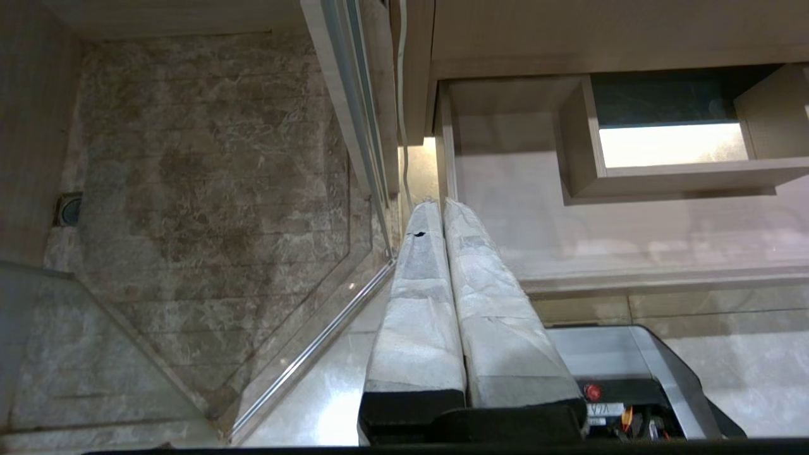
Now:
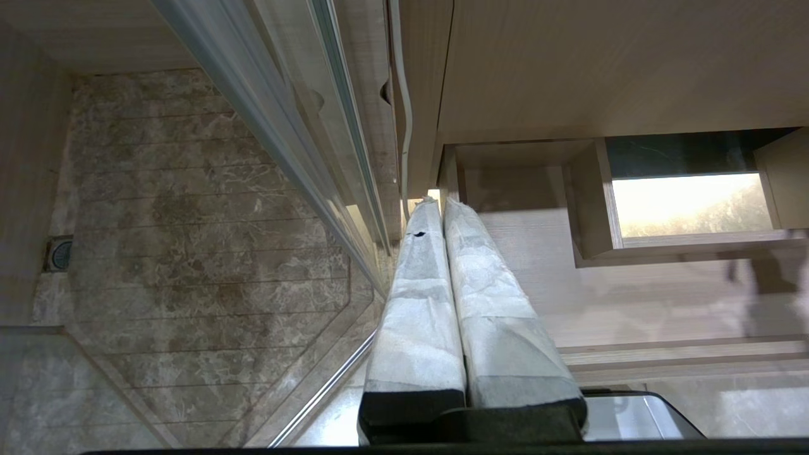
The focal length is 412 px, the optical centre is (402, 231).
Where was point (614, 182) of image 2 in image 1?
[600, 125]
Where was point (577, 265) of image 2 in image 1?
[566, 203]
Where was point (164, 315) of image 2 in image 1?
[170, 265]
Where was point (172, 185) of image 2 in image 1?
[178, 144]
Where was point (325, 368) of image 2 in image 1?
[325, 313]
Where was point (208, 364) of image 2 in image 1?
[212, 311]
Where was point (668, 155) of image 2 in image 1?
[652, 105]
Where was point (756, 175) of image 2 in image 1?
[736, 124]
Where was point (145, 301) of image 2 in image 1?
[152, 252]
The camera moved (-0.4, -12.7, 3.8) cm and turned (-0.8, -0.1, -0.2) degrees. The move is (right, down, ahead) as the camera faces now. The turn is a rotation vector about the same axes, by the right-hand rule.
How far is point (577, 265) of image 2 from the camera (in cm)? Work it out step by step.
Match in image 1: (566, 203)
Lens distortion: small
Corrected for the turn = (566, 203) rotated by (0.8, 0.1, 0.2) degrees = (567, 198)
Disparity in y = 198 - 265 = -67 px
Pixels from centre = 198 - 231 = -33 px
Depth = (focal length * move down - pixels from centre * move ahead) / disparity = (412 * (-12.7) - (-33) * 3.8) / (-67) = (-5232.4 - (-125.4)) / (-67) = -5107 / (-67) = 76.2 cm
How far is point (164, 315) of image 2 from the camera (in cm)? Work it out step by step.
Match in image 1: (170, 265)
Lens distortion: small
Corrected for the turn = (170, 265) rotated by (0.8, 0.1, 0.2) degrees = (171, 258)
Disparity in y = 258 - 315 = -57 px
Pixels from centre = 258 - 231 = 27 px
Depth = (focal length * move down - pixels from centre * move ahead) / disparity = (412 * (-12.7) - 27 * 3.8) / (-57) = (-5232.4 - 102.6) / (-57) = -5335 / (-57) = 93.6 cm
